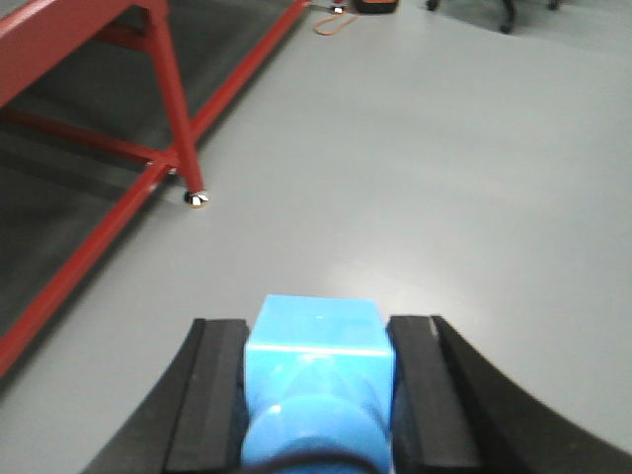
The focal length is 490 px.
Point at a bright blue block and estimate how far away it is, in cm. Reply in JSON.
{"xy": [319, 353], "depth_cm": 10.8}
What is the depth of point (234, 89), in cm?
177.5
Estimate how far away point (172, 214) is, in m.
1.560
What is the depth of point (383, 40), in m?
2.231
